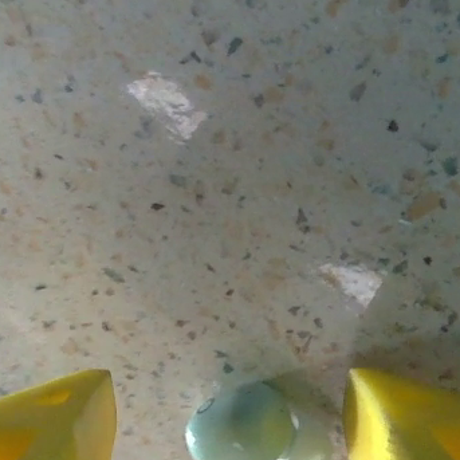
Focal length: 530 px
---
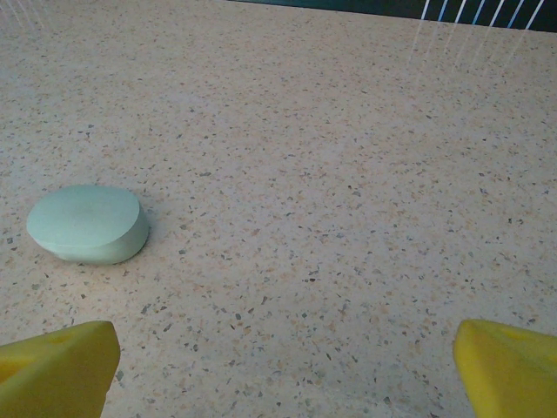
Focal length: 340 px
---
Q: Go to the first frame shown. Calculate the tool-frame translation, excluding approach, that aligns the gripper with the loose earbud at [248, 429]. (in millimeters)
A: Right: 4 millimeters and down: 8 millimeters
